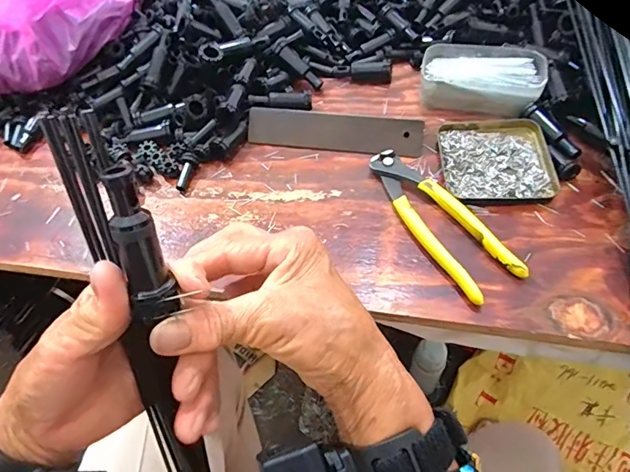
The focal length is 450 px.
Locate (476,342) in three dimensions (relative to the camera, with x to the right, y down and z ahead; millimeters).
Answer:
(148, 97, 407)

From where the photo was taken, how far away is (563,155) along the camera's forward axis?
1.329 feet

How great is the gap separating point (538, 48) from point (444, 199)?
0.693 ft

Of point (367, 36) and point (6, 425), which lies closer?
point (6, 425)

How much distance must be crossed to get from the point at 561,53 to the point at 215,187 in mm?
371

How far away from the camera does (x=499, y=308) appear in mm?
341

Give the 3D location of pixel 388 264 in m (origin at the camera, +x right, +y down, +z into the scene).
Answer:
(0.061, 0.023, 0.371)

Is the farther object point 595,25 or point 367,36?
point 367,36

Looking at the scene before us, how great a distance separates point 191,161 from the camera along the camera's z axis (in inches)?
17.55

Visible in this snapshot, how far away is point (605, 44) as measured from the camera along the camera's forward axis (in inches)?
15.52

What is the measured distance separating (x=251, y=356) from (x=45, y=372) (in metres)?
0.852

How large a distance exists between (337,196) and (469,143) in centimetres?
13.9

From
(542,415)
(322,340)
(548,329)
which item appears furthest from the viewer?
(542,415)

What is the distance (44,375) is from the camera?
0.712 ft

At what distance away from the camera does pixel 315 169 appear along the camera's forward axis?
1.441ft

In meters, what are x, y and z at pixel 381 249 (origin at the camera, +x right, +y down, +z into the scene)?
(0.057, 0.012, 0.380)

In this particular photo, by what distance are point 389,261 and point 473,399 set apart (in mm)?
709

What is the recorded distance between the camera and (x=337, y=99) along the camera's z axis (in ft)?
1.638

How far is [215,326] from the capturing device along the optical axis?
0.222 m

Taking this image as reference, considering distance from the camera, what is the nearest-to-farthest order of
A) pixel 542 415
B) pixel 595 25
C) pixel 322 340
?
1. pixel 322 340
2. pixel 595 25
3. pixel 542 415

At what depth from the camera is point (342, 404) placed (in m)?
0.241

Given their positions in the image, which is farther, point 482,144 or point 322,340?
point 482,144

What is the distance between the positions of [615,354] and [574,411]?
0.658m
